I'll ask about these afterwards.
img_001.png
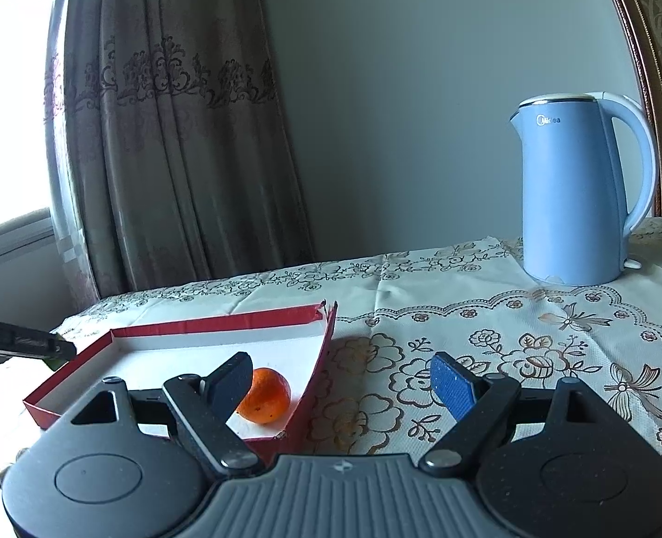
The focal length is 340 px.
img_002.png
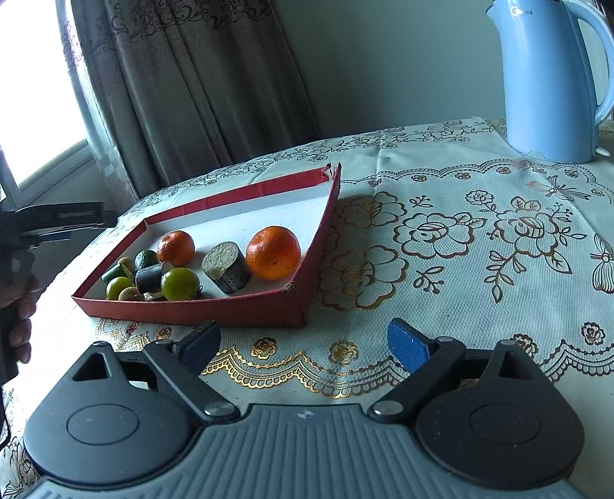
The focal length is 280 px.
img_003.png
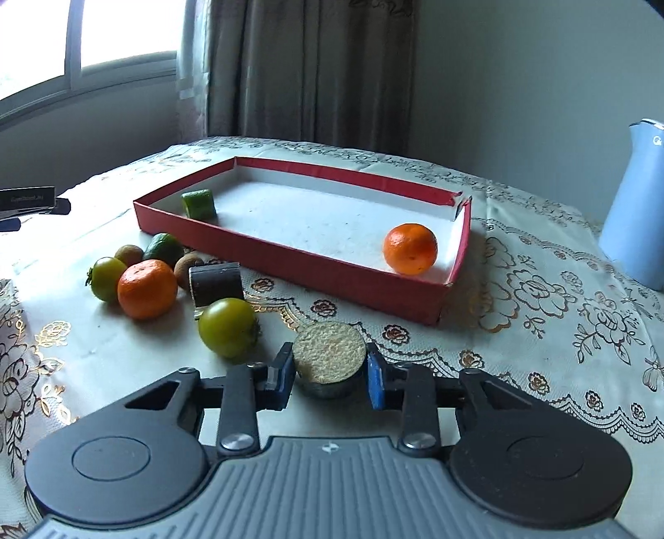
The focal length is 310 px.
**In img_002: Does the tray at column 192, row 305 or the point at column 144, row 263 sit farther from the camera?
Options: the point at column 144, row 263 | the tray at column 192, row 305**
the point at column 144, row 263

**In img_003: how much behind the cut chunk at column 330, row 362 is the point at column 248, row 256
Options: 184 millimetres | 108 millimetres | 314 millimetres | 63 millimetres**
108 millimetres

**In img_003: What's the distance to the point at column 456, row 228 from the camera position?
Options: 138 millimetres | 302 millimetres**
302 millimetres

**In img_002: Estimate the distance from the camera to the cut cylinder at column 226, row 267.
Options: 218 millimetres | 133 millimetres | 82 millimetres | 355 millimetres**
218 millimetres

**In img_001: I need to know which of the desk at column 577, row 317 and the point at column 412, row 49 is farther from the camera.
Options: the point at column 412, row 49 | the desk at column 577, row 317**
the point at column 412, row 49

